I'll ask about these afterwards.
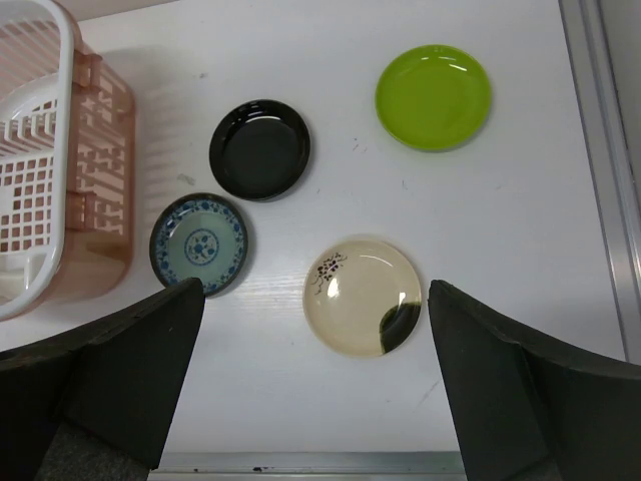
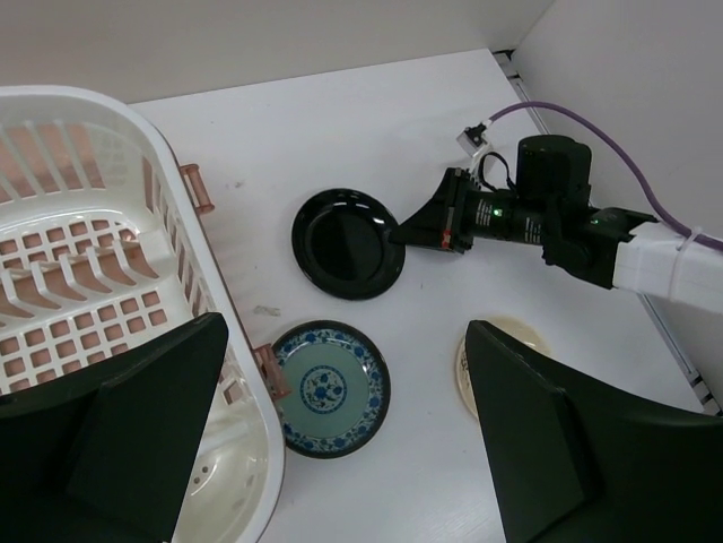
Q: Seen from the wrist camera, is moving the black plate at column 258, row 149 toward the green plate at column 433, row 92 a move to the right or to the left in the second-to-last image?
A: right
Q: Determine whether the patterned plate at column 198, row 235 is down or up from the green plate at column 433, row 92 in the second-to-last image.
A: down
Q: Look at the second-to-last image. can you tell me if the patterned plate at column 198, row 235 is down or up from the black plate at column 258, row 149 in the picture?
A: down
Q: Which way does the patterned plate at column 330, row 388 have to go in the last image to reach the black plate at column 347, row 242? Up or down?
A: up
